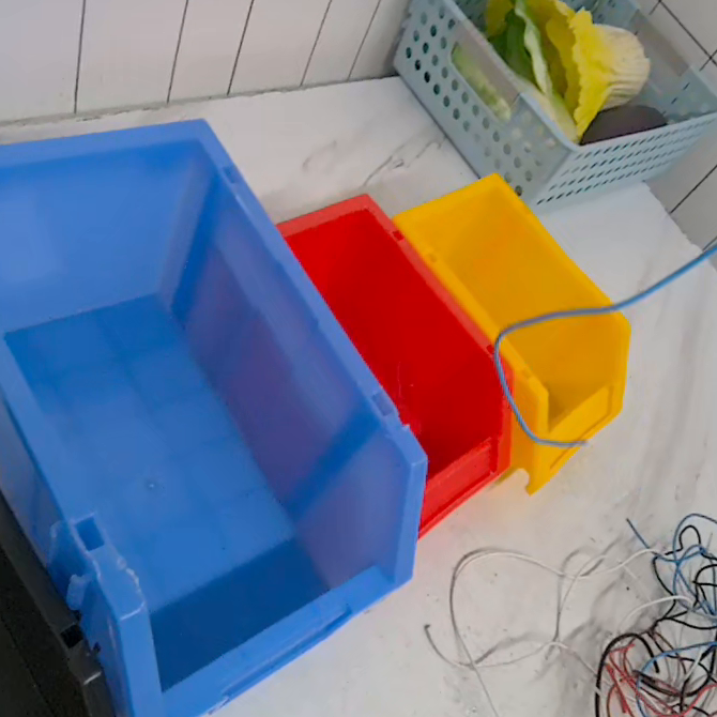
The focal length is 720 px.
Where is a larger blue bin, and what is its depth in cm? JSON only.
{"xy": [207, 462], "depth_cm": 40.3}
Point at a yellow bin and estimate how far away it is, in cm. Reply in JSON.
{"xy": [477, 234], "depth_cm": 51.6}
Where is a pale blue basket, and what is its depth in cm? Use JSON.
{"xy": [506, 137], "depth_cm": 59.0}
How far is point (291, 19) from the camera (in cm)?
56.1
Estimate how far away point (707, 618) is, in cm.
50.6
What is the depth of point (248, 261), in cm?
35.7
